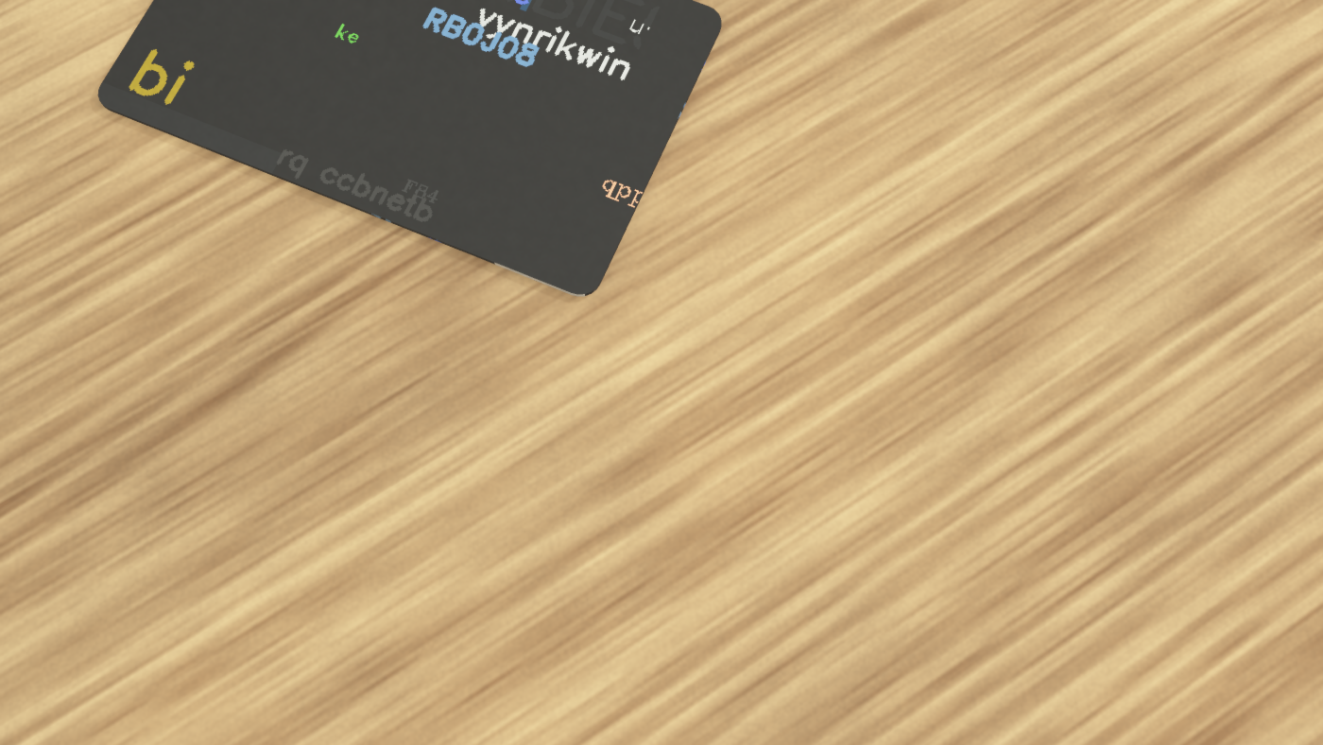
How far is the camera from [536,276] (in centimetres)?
21.7

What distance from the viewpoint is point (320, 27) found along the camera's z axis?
0.757 feet

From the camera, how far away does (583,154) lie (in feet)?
0.73

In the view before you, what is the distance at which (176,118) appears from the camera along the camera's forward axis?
22.5 cm

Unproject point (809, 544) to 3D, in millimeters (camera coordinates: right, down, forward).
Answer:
(21, 24, 204)

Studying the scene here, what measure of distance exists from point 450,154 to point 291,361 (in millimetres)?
40

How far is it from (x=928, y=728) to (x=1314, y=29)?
0.13m

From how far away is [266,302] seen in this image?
216 millimetres

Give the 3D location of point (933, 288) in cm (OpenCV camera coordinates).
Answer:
(4.1, -1.3, 21.7)

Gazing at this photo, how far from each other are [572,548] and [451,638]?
0.02 metres

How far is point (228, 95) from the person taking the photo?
0.23 meters

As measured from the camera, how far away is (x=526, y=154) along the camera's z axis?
22.3 cm

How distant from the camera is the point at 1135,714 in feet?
0.65

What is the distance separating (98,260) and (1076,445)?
148mm

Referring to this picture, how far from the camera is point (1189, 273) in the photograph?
21.8 cm

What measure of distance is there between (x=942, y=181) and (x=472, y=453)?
0.08 metres

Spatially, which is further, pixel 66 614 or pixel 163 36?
pixel 163 36

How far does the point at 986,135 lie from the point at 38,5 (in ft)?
0.50

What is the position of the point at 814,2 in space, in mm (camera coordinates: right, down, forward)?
(25, -60, 233)
